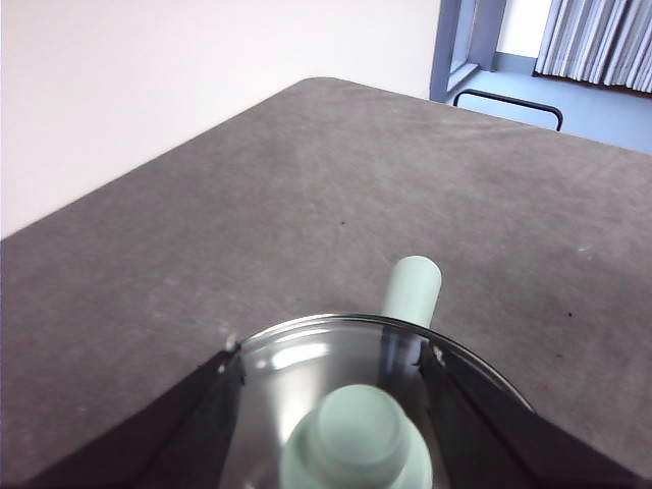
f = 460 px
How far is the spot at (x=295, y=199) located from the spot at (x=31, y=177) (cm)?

~28.5 centimeters

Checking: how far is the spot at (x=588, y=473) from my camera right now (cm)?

Looks like 6.7 centimeters.

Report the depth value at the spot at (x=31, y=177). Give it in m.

The depth is 0.499 meters.

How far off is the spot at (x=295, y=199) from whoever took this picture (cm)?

55.5 centimeters, roughly.

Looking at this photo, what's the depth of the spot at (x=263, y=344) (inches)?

Roughly 8.9 inches.

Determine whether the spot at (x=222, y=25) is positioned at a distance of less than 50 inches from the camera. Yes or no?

Yes.

